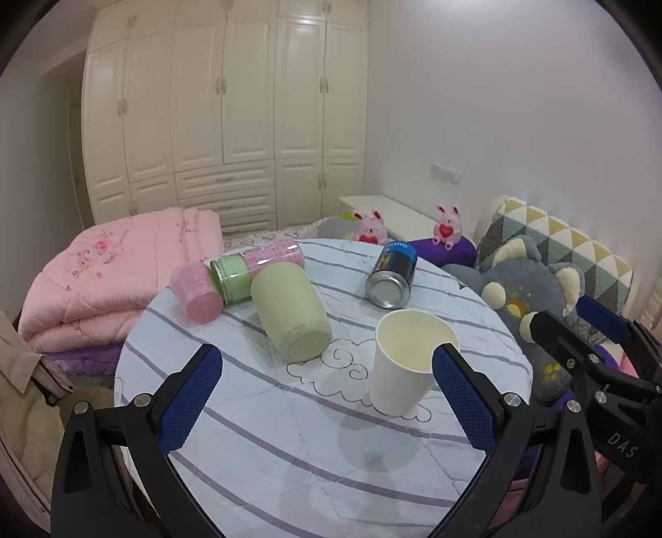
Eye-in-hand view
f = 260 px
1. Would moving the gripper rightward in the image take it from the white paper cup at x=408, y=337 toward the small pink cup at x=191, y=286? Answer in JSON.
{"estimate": "no"}
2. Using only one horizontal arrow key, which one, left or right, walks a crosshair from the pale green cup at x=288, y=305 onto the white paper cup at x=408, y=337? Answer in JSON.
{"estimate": "right"}
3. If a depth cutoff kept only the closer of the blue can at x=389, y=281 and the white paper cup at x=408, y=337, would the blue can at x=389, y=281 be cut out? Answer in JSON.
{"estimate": "yes"}
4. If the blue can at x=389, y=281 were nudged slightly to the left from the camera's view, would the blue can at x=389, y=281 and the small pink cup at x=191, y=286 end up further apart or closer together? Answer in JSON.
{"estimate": "closer together"}
